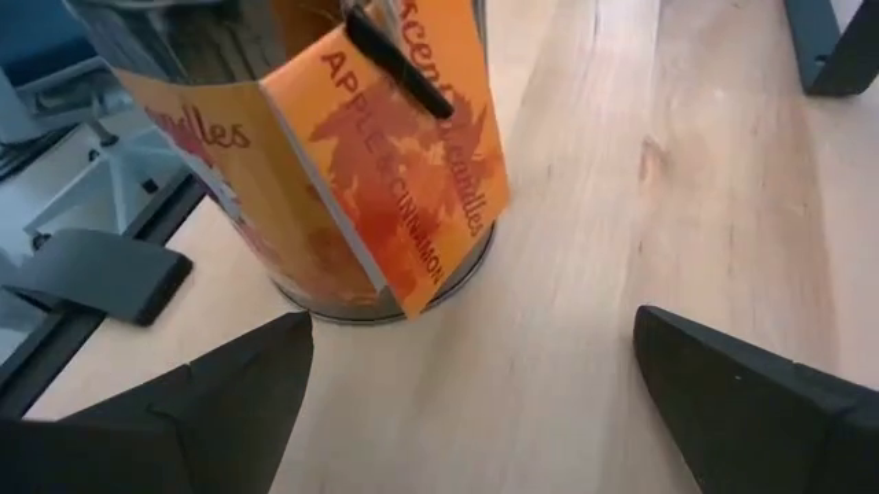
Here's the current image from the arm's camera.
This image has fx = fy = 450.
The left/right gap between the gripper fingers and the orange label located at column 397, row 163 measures 1.6 cm left.
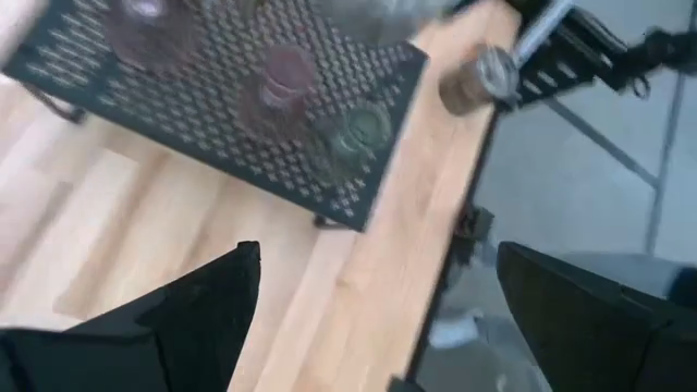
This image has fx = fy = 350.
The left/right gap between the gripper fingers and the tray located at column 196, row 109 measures 14.6 cm left.
